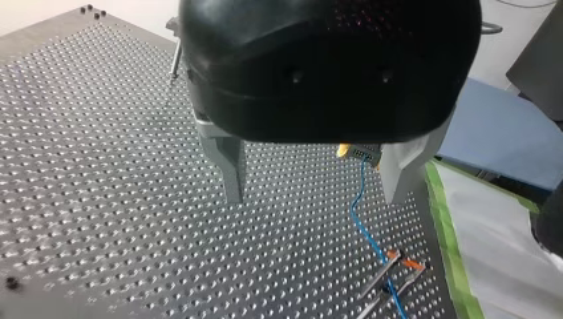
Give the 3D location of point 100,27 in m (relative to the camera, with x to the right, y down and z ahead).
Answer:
(-0.375, -0.293, 0.819)

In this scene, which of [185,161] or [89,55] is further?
[89,55]

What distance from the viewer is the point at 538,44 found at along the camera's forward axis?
140.0cm

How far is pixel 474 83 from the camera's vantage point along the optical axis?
136.0 cm

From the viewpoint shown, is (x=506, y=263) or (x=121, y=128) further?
(x=506, y=263)

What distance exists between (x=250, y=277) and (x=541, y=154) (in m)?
1.000

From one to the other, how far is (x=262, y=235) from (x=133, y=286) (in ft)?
0.586

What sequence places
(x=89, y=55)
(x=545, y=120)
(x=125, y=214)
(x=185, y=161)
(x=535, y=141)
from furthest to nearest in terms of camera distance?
(x=545, y=120) → (x=535, y=141) → (x=89, y=55) → (x=185, y=161) → (x=125, y=214)

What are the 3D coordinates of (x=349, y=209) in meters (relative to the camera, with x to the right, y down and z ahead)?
(0.105, 0.061, 0.660)

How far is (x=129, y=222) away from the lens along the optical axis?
0.462 meters

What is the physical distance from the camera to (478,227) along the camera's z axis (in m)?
0.793

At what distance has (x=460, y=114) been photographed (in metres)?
1.165

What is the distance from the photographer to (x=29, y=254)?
1.267 ft

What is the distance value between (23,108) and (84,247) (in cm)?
25.3

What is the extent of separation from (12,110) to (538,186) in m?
1.099

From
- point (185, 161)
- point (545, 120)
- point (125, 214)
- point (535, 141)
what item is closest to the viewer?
point (125, 214)

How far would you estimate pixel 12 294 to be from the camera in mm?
351

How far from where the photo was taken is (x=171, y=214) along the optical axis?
49.8 cm

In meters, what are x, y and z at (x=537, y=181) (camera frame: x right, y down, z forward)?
(0.626, 0.023, 1.009)

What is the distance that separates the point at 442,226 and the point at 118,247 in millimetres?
552

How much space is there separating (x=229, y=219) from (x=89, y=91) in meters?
0.317

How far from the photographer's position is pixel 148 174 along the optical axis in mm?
537

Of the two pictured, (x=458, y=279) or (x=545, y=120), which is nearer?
(x=458, y=279)
